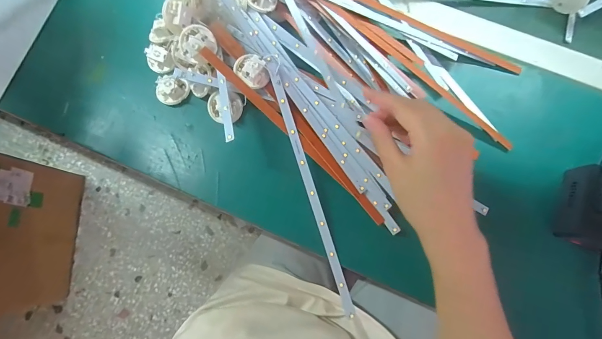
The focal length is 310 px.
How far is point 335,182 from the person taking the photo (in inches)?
12.74

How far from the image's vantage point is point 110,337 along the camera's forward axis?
97.5cm

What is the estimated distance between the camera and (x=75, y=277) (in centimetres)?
100.6

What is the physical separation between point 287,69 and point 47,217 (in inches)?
38.78

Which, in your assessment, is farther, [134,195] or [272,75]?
[134,195]

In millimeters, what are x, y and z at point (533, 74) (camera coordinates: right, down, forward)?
(270, -111, 358)

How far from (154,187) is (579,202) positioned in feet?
3.645

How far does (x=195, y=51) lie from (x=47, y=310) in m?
1.114

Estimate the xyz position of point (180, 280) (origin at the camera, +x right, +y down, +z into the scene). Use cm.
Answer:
(-39.7, 36.7, 101.4)

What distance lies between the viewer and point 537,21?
0.385 metres

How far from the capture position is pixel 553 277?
0.346 m

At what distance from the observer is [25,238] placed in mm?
883

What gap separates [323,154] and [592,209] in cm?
25.9

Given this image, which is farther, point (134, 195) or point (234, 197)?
point (134, 195)

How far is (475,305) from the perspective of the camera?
241mm

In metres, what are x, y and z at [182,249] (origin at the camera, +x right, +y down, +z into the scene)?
(-0.398, 0.270, 1.038)

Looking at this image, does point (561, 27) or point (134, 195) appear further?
point (134, 195)

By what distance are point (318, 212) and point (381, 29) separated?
0.728 ft

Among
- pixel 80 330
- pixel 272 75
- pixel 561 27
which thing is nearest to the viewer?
pixel 272 75

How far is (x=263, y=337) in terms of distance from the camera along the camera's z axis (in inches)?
14.38

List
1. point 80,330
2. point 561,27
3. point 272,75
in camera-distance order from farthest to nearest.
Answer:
point 80,330 → point 561,27 → point 272,75

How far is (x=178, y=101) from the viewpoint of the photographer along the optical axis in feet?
1.178
